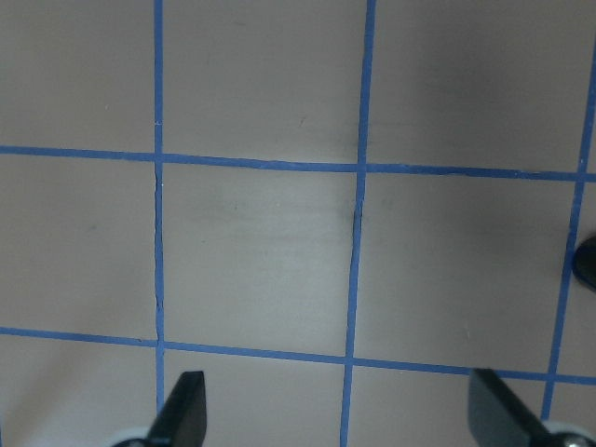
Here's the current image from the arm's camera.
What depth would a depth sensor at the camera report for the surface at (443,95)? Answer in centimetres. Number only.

47.5

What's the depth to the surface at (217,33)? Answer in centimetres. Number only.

48.6

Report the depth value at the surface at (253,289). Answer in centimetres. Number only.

53.0

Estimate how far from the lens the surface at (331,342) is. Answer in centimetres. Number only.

53.2

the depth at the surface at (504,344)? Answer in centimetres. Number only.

51.2

